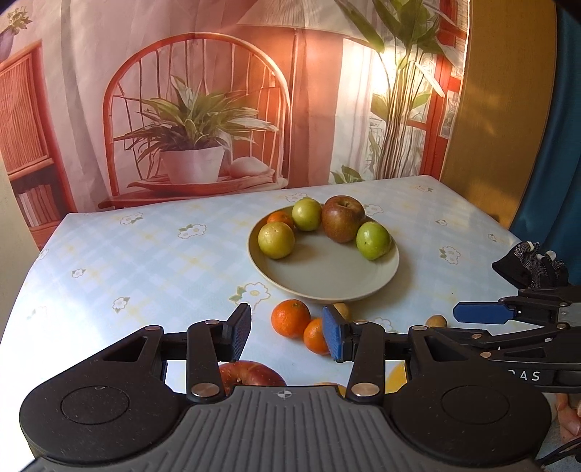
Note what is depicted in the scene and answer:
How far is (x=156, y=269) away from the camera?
0.335m

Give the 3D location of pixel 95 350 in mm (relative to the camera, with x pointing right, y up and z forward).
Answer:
(-207, -115, 228)

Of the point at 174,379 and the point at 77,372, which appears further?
the point at 174,379

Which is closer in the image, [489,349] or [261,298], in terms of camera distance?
[489,349]

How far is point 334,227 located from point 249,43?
39.7 centimetres

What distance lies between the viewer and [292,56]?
1.498 ft

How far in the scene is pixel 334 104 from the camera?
21.71 inches

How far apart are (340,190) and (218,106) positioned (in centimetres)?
30.1

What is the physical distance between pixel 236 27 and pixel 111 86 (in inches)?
10.79

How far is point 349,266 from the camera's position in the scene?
0.344 meters

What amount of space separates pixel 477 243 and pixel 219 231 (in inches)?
17.45

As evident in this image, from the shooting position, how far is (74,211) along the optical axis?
517 millimetres

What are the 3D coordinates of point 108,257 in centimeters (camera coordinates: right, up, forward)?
(-26.7, -1.8, 34.8)

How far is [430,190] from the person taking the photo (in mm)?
555

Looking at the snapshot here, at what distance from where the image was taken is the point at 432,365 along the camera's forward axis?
2.56 inches

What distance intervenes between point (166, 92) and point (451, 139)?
2.529 ft

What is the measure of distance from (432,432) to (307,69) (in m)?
0.600

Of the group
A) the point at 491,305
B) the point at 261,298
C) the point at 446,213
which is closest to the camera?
the point at 491,305

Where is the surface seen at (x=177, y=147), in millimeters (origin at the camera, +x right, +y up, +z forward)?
(-228, 208, 520)

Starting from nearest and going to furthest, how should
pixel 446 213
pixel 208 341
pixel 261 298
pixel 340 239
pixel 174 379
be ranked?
pixel 208 341, pixel 174 379, pixel 261 298, pixel 340 239, pixel 446 213

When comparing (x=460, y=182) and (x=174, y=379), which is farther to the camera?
(x=460, y=182)

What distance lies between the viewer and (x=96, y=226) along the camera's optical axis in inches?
16.40

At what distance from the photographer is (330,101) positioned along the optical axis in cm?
54.5
